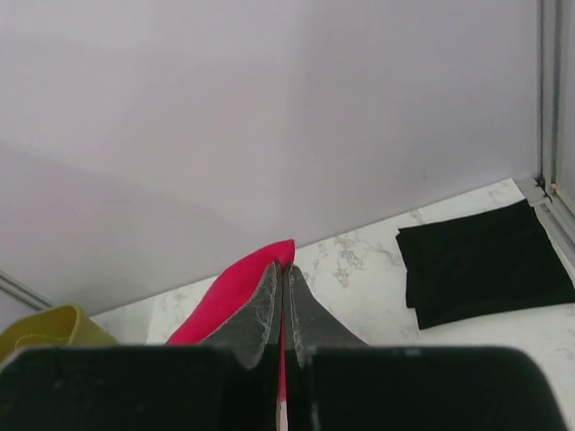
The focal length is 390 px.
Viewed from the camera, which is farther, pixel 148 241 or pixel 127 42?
pixel 148 241

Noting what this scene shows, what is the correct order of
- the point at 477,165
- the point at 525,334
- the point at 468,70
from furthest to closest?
the point at 477,165, the point at 468,70, the point at 525,334

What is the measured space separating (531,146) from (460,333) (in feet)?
1.22

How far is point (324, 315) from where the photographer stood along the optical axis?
94mm

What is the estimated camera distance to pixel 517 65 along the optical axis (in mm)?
602

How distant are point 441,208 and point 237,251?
449 mm

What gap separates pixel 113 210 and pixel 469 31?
2.326 ft

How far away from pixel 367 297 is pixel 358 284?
3.5 centimetres

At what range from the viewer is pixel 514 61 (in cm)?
59.7

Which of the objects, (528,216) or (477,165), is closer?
(528,216)

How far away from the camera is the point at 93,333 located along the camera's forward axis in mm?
813

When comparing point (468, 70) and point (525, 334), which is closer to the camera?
point (525, 334)

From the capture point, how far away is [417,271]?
0.69 metres

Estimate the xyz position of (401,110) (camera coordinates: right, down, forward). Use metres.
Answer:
(0.190, -0.176, 0.652)

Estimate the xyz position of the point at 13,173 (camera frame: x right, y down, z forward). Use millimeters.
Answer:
(-511, -79, 720)

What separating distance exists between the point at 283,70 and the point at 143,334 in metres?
0.69

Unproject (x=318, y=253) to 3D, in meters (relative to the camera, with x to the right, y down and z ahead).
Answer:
(0.067, 0.084, 0.848)

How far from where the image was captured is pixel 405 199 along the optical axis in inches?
31.19

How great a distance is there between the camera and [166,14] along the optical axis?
54.0 cm

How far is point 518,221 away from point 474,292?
0.514 feet

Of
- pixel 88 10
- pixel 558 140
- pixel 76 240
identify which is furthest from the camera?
pixel 76 240

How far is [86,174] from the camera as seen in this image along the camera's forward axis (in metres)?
0.73

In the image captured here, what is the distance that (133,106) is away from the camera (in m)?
0.63
